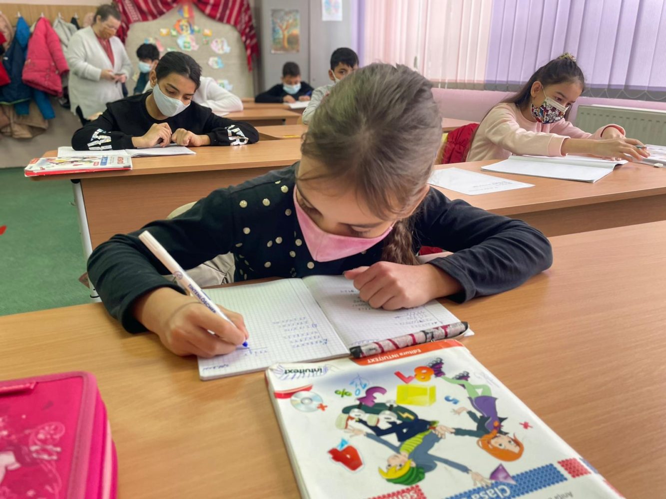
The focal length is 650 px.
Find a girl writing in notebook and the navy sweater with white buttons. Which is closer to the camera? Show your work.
Girl writing in notebook: pixel (328, 223), depth ≈ 79.6 cm
Navy sweater with white buttons: pixel (288, 251), depth ≈ 91.4 cm
Comparison: 79.6 < 91.4
Answer: girl writing in notebook
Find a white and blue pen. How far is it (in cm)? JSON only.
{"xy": [181, 275], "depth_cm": 65.3}
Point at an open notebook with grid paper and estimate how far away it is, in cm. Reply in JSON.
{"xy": [310, 321], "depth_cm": 72.4}
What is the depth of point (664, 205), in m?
1.43
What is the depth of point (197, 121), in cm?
207.9
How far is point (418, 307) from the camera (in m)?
0.77
